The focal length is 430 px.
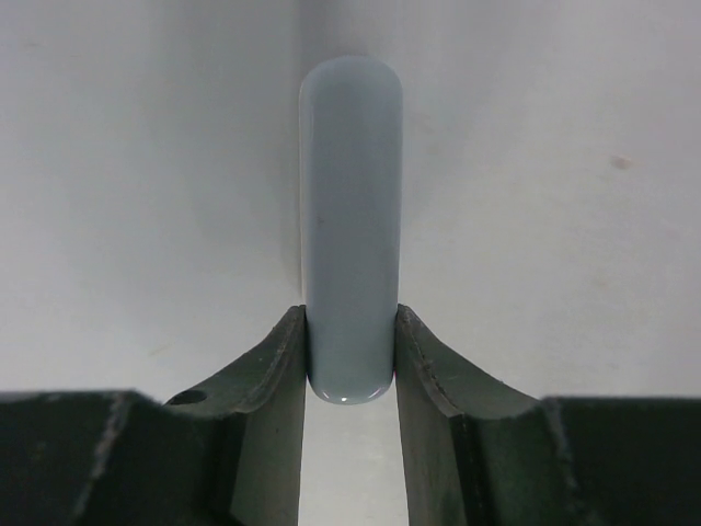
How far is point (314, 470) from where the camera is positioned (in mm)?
229

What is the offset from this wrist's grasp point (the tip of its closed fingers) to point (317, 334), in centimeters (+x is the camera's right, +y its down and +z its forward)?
(-1.1, 0.5, -1.6)

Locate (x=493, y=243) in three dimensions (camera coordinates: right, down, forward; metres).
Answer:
(0.053, -0.008, 0.165)

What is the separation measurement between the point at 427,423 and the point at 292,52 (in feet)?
0.418

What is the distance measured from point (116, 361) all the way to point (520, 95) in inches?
8.59

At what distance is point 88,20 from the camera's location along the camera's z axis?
15.1 centimetres

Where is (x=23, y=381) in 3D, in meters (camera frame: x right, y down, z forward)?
(-0.181, 0.063, 0.231)

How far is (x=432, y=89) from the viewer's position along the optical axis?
14.6 cm

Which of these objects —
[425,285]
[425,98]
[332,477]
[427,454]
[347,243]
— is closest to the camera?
[427,454]

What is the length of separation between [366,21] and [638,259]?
131 mm

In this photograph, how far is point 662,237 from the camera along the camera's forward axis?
0.511ft

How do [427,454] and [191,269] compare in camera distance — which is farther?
[191,269]

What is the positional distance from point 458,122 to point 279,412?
0.371 ft

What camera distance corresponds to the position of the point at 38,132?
0.170 meters

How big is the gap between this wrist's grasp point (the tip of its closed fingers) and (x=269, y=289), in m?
0.052

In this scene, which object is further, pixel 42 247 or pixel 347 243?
pixel 42 247

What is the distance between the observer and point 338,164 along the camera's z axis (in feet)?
0.405

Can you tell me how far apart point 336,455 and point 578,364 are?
126mm

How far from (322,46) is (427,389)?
4.70 inches

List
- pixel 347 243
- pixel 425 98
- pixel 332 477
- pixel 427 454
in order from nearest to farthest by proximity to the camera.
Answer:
pixel 427 454 → pixel 347 243 → pixel 425 98 → pixel 332 477

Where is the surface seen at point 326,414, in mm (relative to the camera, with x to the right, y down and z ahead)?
(-14, 74, 211)

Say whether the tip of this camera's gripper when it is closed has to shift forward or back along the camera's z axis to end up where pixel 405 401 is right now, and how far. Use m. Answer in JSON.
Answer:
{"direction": "back", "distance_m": 0.032}

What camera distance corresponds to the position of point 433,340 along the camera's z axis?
10.9cm

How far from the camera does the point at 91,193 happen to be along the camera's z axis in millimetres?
179

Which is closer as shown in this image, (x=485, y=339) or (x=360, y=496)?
(x=485, y=339)

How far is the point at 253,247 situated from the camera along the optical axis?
179mm

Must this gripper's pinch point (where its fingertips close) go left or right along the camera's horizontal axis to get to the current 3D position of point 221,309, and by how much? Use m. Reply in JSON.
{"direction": "left", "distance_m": 0.059}
